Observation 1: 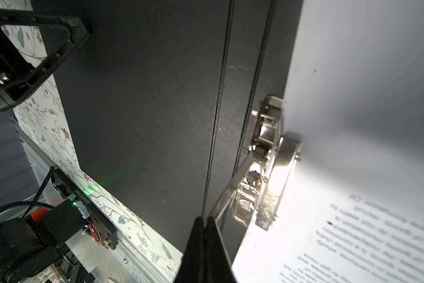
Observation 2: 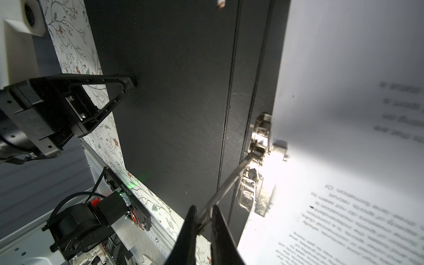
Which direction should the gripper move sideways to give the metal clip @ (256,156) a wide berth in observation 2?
Left.
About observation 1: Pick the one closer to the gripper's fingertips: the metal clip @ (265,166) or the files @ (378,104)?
The metal clip.
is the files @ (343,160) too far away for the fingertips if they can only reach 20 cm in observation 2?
No.
